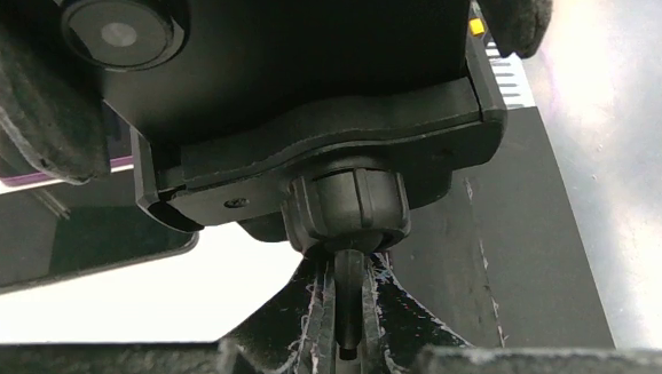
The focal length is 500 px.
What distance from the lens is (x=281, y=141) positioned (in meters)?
0.105

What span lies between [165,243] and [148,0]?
0.902ft

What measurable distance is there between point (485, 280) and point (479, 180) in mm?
73

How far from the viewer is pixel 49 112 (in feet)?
0.260

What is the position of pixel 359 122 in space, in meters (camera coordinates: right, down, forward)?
(0.006, -0.013, 0.101)

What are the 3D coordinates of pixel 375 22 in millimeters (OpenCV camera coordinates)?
(8, -28, 85)

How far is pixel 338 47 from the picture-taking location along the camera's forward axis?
9.0 cm

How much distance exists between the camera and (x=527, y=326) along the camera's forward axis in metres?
0.291

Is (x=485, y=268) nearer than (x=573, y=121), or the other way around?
(x=485, y=268)

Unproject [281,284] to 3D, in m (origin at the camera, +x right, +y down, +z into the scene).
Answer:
(-0.031, 0.062, 0.317)

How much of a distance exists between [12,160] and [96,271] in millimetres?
117

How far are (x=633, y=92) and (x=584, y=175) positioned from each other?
0.305 feet

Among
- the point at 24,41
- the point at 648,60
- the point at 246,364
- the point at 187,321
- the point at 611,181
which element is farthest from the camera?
the point at 648,60

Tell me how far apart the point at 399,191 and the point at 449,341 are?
0.138ft

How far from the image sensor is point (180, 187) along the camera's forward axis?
110mm

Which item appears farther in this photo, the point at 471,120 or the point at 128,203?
the point at 128,203

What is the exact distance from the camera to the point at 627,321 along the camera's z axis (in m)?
0.289

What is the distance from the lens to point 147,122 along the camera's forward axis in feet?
0.333

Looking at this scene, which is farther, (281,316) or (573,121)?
(573,121)

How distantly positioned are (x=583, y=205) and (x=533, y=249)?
5.2 cm

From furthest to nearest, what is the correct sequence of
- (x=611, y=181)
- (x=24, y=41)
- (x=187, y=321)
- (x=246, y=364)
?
(x=611, y=181) > (x=187, y=321) > (x=24, y=41) > (x=246, y=364)

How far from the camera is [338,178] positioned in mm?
108

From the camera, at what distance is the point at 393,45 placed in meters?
0.091
